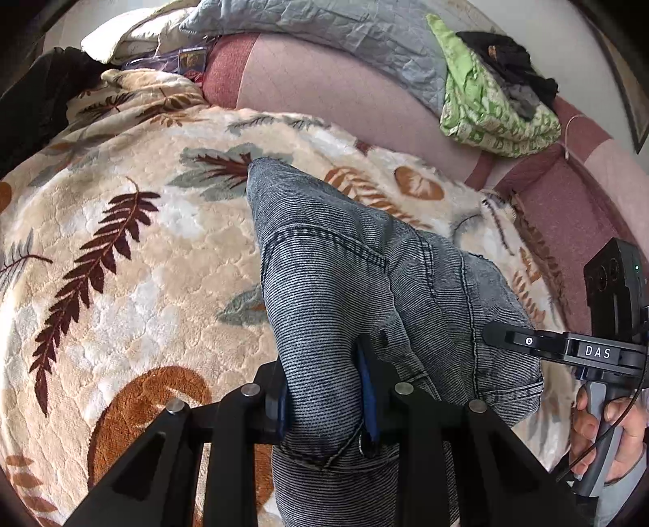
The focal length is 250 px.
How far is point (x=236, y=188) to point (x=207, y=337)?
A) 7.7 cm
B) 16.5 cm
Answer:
B)
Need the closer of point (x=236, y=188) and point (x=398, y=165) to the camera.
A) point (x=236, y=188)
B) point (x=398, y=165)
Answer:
A)
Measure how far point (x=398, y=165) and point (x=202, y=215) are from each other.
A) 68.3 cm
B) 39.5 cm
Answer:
B)
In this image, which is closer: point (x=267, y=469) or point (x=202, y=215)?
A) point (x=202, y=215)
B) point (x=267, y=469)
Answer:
B)
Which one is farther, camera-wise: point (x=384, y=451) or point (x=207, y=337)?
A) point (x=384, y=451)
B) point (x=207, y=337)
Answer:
B)
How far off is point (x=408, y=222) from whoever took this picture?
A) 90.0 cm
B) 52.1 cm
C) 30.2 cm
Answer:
C)
